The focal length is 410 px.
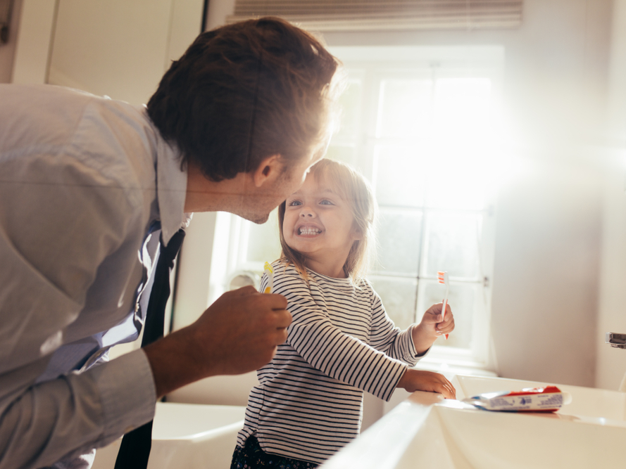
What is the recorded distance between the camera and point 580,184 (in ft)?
3.13

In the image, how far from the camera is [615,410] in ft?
2.56

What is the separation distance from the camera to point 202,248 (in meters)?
0.63

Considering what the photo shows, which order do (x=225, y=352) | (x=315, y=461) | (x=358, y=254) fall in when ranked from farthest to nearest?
(x=358, y=254) > (x=315, y=461) > (x=225, y=352)

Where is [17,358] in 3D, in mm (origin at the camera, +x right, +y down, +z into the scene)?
(-236, 99, 336)

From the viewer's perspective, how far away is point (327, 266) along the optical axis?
817 mm

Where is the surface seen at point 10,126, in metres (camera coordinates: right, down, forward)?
(-0.26, -0.09, 0.36)

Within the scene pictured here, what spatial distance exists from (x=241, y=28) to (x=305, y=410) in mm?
630

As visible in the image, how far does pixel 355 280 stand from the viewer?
2.77ft

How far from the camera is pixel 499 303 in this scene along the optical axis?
92cm

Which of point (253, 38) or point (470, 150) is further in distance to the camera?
point (470, 150)

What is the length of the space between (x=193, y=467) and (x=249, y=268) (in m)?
0.32

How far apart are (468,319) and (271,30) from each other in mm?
703

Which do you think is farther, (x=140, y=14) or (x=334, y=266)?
(x=334, y=266)

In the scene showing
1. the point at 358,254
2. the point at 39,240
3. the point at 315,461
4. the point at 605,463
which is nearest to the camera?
the point at 39,240

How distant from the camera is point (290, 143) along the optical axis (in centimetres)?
54

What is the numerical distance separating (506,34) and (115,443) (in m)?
1.05

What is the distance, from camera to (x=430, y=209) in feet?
2.99

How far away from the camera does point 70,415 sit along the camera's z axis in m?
0.34

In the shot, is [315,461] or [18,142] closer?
[18,142]

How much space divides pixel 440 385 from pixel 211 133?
50 cm

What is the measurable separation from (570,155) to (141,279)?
38.8 inches

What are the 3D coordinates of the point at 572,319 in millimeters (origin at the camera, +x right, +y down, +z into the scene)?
(577, 189, 894)
